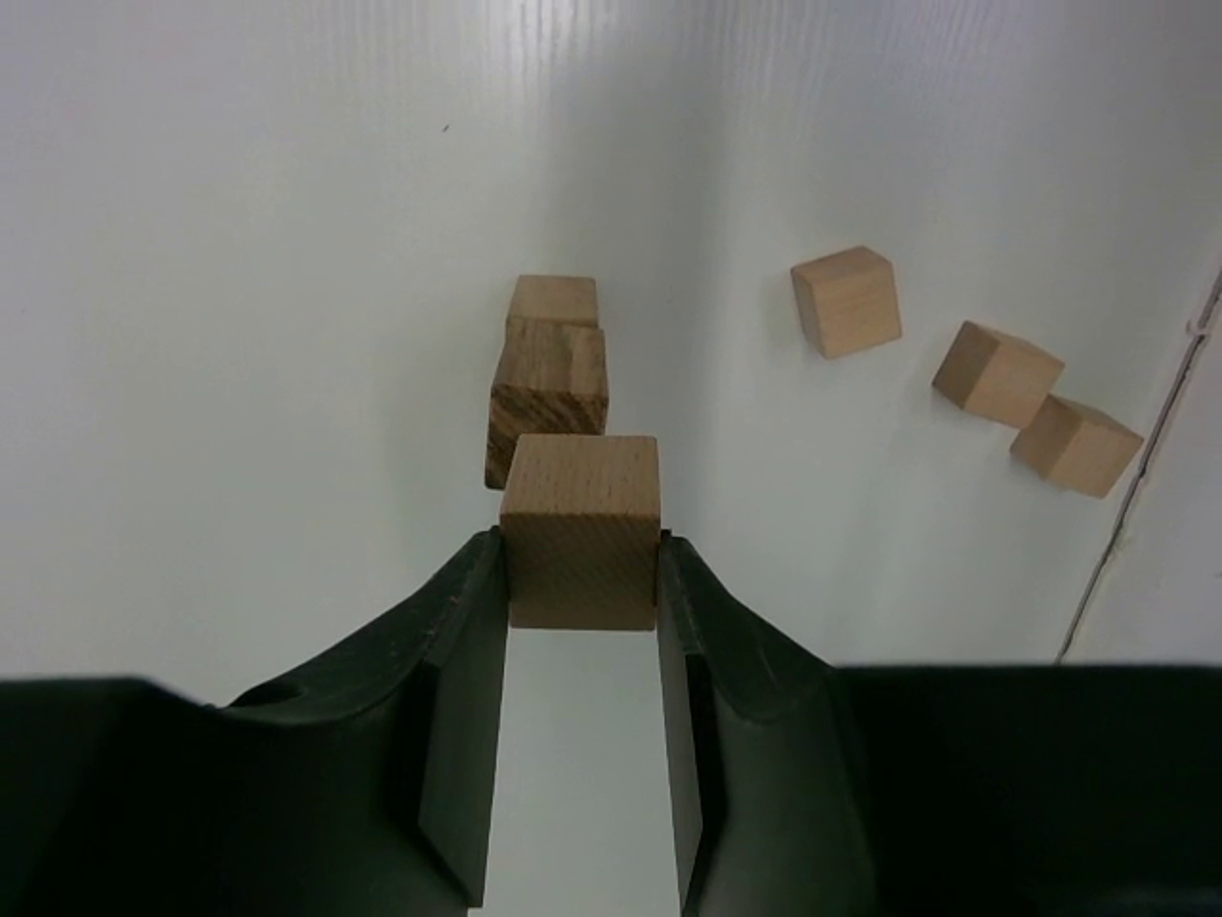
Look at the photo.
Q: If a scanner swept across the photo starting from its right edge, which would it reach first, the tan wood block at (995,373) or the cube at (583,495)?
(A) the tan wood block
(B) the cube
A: A
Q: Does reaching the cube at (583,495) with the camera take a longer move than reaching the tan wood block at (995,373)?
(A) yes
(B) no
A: B
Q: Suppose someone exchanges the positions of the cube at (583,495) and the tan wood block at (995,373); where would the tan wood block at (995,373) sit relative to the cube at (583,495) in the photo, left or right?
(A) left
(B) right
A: A
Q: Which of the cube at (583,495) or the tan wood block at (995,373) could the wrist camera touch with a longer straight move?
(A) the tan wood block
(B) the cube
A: A
